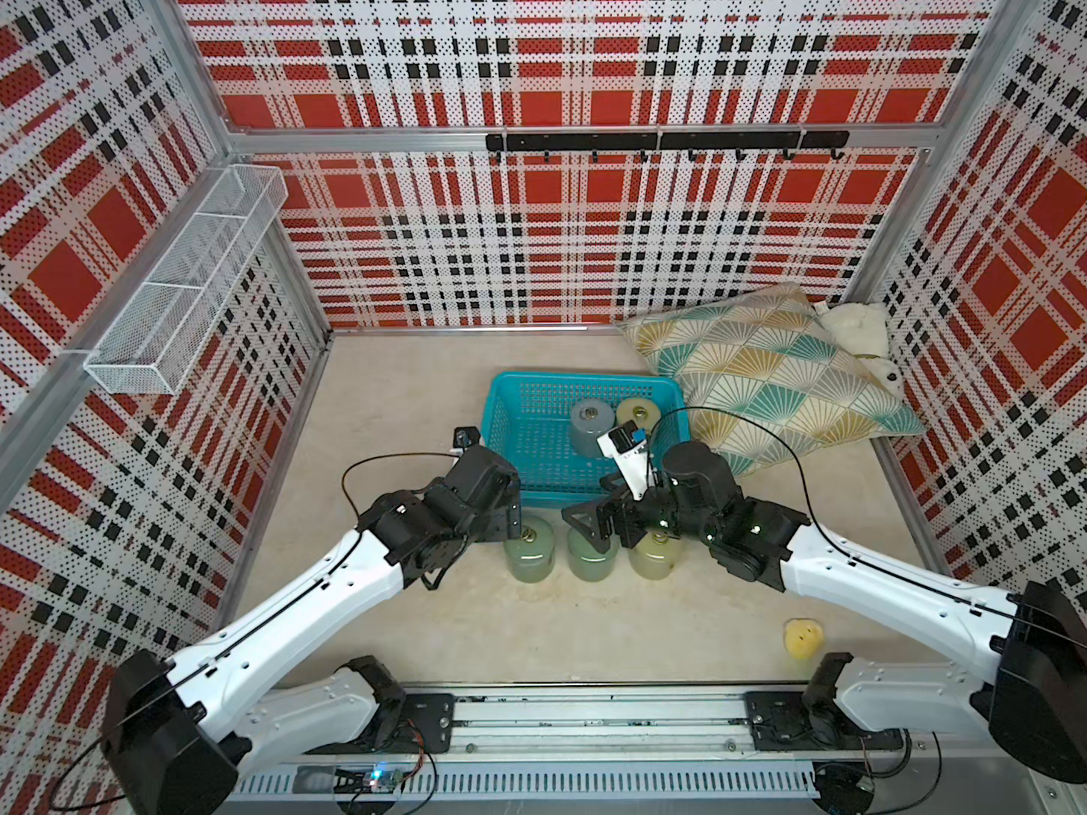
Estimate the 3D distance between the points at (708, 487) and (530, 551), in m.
0.356
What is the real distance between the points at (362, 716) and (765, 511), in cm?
50.6
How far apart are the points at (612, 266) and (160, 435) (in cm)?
85.8
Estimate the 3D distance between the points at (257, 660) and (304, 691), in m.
0.188
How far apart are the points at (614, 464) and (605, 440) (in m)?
0.033
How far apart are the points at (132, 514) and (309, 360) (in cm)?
56.9
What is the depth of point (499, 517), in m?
0.698
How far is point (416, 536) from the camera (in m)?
0.517
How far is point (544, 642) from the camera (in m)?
0.837
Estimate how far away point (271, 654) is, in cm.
43.1
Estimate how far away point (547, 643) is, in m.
0.835
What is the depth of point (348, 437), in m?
1.067
